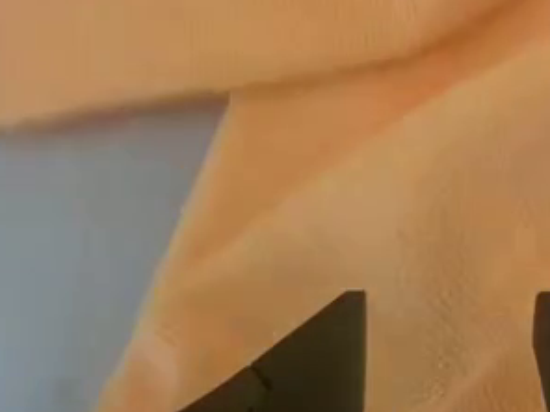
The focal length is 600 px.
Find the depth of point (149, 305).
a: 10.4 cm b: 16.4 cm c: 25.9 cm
b
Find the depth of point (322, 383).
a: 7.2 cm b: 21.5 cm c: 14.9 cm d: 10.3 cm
a
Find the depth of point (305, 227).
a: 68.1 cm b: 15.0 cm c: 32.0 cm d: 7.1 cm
b
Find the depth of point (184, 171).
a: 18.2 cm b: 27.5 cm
a
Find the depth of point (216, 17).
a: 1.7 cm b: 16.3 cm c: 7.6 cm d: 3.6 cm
b
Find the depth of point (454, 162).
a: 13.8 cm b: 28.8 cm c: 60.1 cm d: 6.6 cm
a
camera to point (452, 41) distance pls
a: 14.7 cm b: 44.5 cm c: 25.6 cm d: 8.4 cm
a
